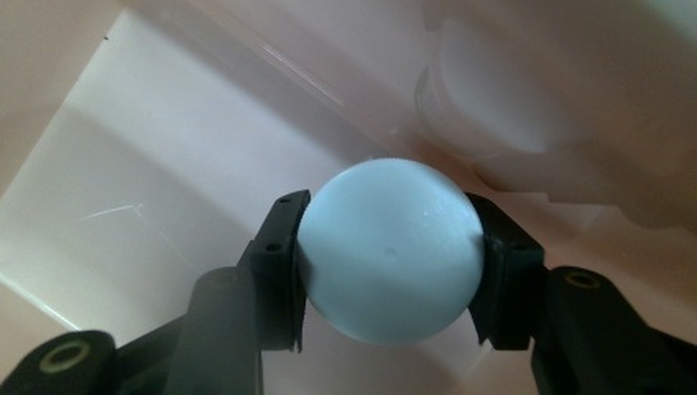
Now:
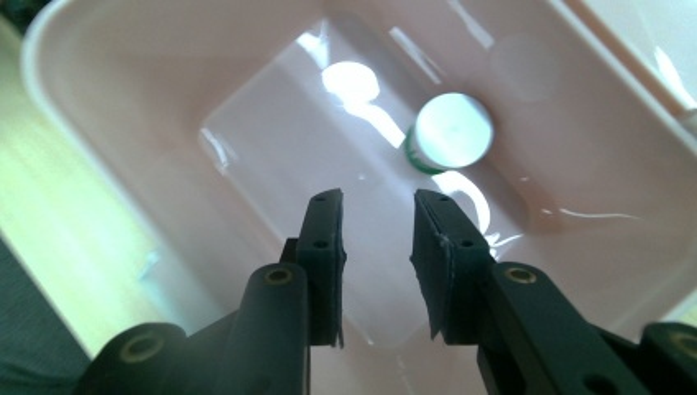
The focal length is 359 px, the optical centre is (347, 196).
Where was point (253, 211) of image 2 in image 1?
hidden
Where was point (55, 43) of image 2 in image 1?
moved
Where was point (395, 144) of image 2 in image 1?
hidden
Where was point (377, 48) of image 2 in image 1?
[225, 46]
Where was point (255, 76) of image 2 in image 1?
[45, 138]
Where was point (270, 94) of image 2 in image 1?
[77, 163]
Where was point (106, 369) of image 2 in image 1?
on the gripper
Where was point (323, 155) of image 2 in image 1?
[185, 243]
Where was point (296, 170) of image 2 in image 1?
[152, 274]
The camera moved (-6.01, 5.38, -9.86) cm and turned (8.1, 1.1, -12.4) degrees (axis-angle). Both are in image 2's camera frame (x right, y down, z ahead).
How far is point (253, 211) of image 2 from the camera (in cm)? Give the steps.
Match in image 1: hidden, so can't triangulate
Depth by eye ≈ 24.7 cm
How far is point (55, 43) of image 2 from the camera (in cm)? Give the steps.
Match in image 1: it moved, so can't triangulate
Depth by eye ≈ 13.4 cm
